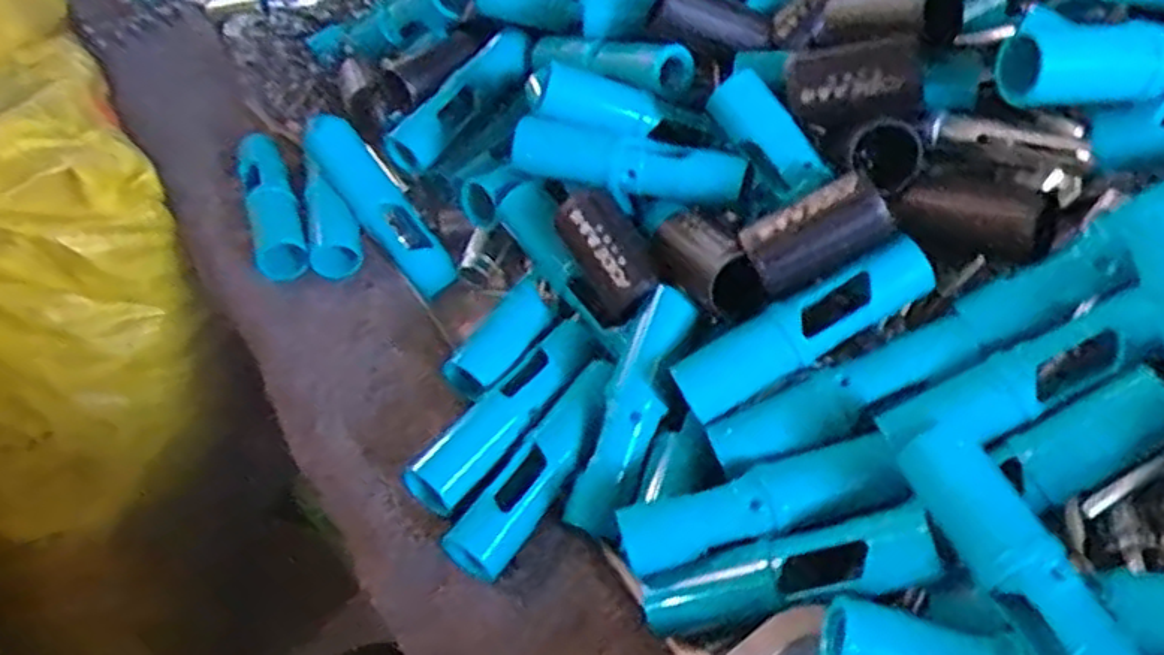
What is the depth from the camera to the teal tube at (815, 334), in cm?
39.6
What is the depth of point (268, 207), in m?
0.546
